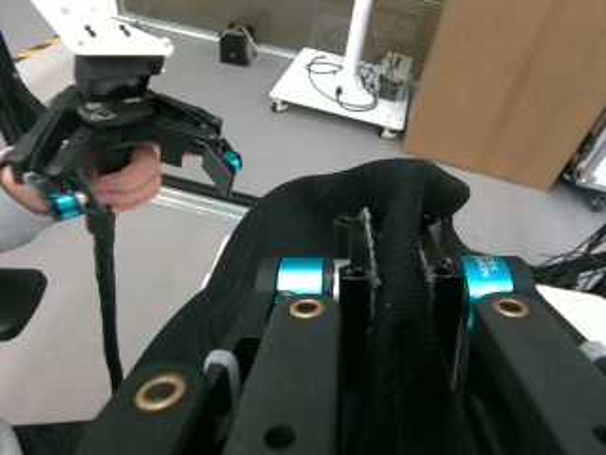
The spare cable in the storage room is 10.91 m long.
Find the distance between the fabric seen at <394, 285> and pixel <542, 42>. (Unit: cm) Around 184.7 cm
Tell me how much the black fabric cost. Can't tell from the photo.
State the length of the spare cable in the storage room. 10.91 m
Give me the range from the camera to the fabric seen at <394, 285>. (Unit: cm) Around 8.4 cm
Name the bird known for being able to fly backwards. The hummingbird is known for being able to fly backwards.
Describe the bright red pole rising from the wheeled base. The pole is white, not red.
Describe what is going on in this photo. A black gripper with bright blue parts is pinching a piece of dark ribbed fabric in the foreground. At the left, a person's hand holds a similar black device. Behind them are a grey floor, a white wheeled stand with cables on its base, and a large brown panel.
